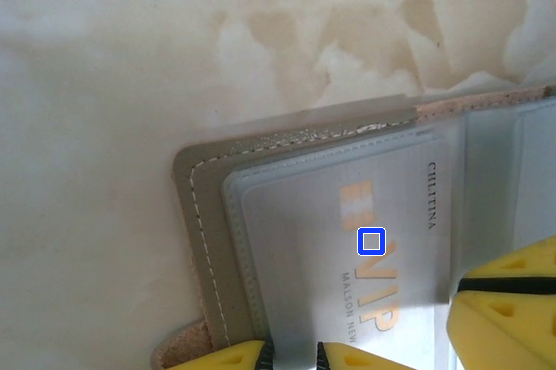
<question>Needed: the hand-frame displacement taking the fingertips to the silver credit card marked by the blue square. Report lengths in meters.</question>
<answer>right by 0.020 m, then up by 0.027 m, then forward by 0.013 m</answer>
